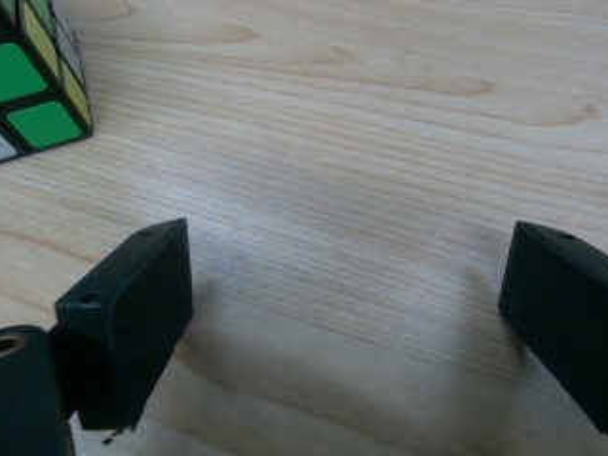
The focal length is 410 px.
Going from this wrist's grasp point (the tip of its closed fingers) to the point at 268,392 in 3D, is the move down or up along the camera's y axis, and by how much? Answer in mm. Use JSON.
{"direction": "down", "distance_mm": 28}

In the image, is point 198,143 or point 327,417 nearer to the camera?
point 327,417

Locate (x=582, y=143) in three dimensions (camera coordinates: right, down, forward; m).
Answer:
(0.084, -0.025, 0.123)

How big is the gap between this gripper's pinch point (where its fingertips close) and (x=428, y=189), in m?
0.033

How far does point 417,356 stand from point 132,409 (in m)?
0.061

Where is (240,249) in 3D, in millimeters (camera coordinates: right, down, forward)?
(-17, 6, 107)

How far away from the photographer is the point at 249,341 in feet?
0.316

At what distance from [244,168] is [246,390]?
6.1 cm

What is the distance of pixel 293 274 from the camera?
104 mm

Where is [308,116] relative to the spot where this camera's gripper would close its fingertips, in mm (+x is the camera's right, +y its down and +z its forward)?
(-8, -43, 17)

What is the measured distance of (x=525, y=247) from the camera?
8.2cm

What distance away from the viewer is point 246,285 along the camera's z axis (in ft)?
0.337

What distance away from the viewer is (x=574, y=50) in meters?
0.142

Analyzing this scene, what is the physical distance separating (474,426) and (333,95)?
0.328 ft

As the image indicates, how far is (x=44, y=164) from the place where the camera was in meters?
0.121

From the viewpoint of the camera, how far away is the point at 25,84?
0.104m

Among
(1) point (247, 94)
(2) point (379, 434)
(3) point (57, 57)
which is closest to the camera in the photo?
(2) point (379, 434)

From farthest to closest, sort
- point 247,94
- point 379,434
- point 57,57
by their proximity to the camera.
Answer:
point 247,94, point 57,57, point 379,434

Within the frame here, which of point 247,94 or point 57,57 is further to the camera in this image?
point 247,94

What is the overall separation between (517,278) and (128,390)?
76 mm

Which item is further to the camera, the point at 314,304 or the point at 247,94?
the point at 247,94

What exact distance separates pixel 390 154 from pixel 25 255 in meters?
0.104

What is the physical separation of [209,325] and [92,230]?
4.3 centimetres

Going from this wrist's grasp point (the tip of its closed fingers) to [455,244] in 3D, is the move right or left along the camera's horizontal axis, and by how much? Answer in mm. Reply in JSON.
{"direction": "right", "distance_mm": 30}

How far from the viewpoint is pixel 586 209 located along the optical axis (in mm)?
112

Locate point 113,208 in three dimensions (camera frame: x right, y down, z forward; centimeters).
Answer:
(-5.3, -0.6, 11.4)

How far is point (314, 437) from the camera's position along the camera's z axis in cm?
8.7
